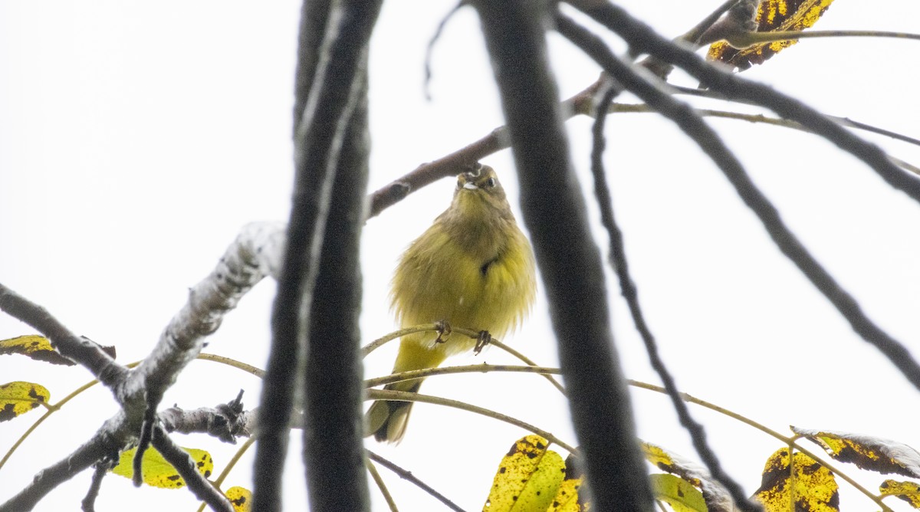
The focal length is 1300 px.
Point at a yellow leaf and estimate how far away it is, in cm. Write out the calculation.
Position in the image: (162, 467)
Edges: (112, 469), (213, 467)
Span in the image = √((213 - 112)² + (469 - 467)²) = 101 px
Physical span ≈ 4.2 cm
Distance = focal length × physical span / span in the image = 1300 × 4.2 / 101 = 54.1 cm
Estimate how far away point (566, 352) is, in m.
0.369
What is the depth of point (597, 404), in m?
0.369
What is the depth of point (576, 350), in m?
0.369
